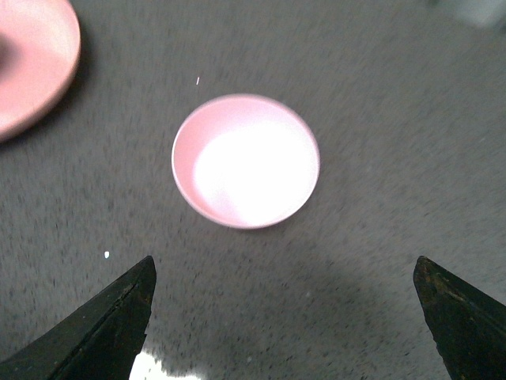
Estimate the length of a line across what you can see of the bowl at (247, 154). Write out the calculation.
Actual size ≈ 12.2 cm
Edge pixels: (171, 161), (319, 161)
Apparent size = 319 − 171 = 148 px
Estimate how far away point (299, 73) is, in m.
0.354
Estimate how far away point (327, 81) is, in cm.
35.4
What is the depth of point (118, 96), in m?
0.316
